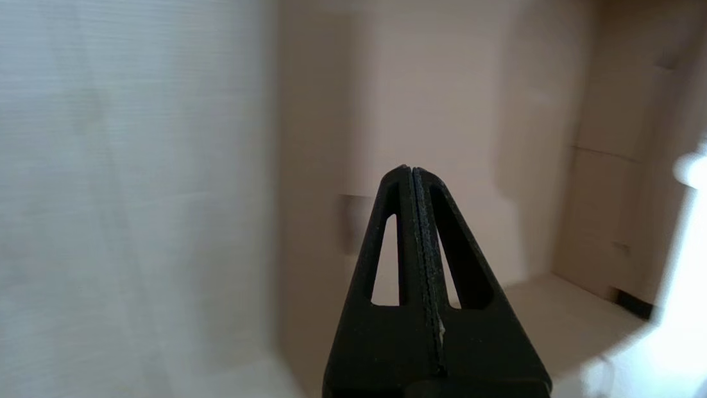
Q1. Which is farther away in this picture, pixel (28, 375) or pixel (663, 192)?
A1. pixel (663, 192)

Q2. Which is farther away in this picture, pixel (521, 250) or pixel (68, 42)?
A2. pixel (521, 250)

Q3. Which is farther away in this picture, pixel (54, 291) or pixel (224, 313)?
A3. pixel (224, 313)

Q4. Checking: how far is pixel (521, 250) from pixel (28, 375)? (Unit: cm) Round it. Say it as you would aloud.
A4. thirty-eight centimetres

